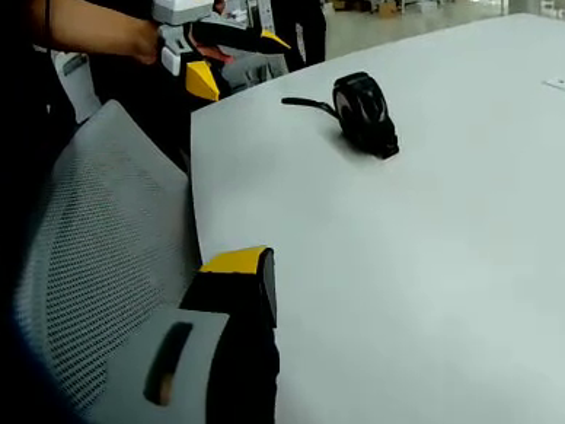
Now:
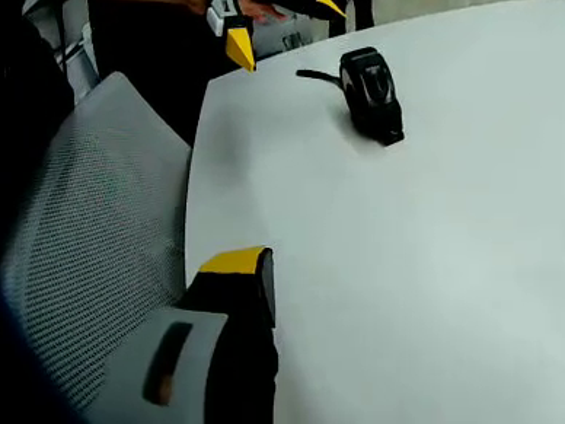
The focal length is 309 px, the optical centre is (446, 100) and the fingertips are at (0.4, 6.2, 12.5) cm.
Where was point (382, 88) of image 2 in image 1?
[378, 107]
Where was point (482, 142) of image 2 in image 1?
[469, 149]
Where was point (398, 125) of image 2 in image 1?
[393, 140]
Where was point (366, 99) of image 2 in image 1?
[363, 118]
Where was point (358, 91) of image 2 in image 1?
[355, 111]
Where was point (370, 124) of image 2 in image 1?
[367, 141]
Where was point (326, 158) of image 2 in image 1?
[323, 175]
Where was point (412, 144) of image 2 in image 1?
[407, 157]
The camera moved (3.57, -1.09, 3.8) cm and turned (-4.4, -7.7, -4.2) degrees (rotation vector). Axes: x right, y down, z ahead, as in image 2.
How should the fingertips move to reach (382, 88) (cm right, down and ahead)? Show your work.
Same point in image 1: (378, 107)
Lens distortion: small
Corrected for the turn = (378, 107) rotated by (4.4, 7.7, 4.2) degrees = (421, 80)
Disparity in x = 421 - 382 = 39 px
Pixels from centre = 421 - 446 = -25 px
Depth = (focal length × move right - pixels from centre × move ahead) / disparity = (309 × 3.57 - (-25) × 3.8) / 39 = (1103.13 - (-95)) / 39 = 1198.13 / 39 = 30.7 cm
Right of the camera ≈ -6.6 cm
Down from the camera ≈ -1.2 cm
From the fingertips = (right, down, depth) - fingertips = (-6.6, -1.2, 30.7) - (0.4, 6.2, 12.5) = (-7.0, -7.4, 18.2) cm
Between the fingers? no
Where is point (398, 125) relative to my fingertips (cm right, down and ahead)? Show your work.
Same point in image 1: (393, 140)
Lens distortion: small
Corrected for the turn = (393, 140) rotated by (4.4, 7.7, 4.2) degrees = (433, 113)
Disparity in x = 433 - 398 = 35 px
Pixels from centre = 433 - 446 = -13 px
Depth = (focal length × move right - pixels from centre × move ahead) / disparity = (309 × 3.57 - (-13) × 3.8) / 35 = (1103.13 - (-49.4)) / 35 = 1152.53 / 35 = 32.9 cm
Right of the camera ≈ -5.2 cm
Down from the camera ≈ 2.8 cm
From the fingertips = (right, down, depth) - fingertips = (-5.2, 2.8, 32.9) - (0.4, 6.2, 12.5) = (-5.6, -3.4, 20.4) cm
Between the fingers? no
